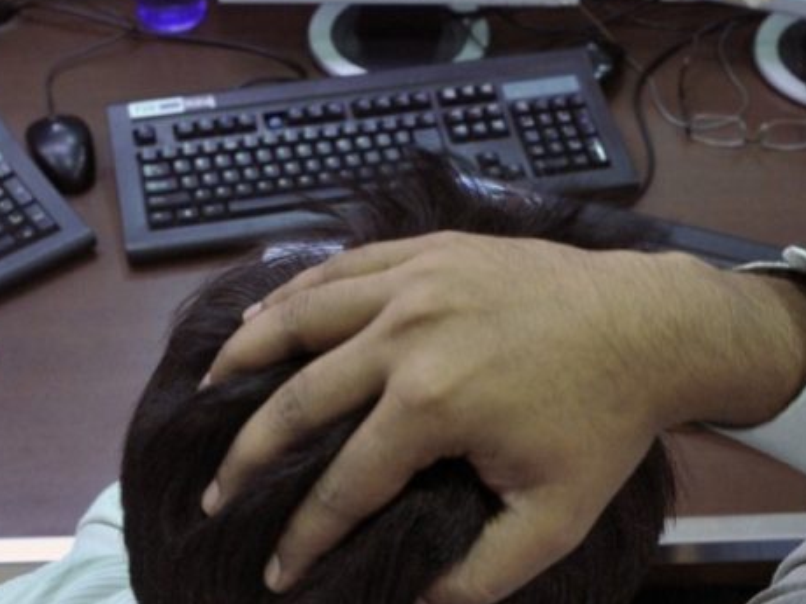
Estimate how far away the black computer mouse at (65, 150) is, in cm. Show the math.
Edge pixels: (62, 113), (62, 195)
True span ≈ 8.3 cm
Apparent span = 195 − 113 = 82 px
Focal length ≈ 1390 px
Distance from the camera = focal length × true span / apparent span = 1390 × 8.3 / 82 = 140.7 cm
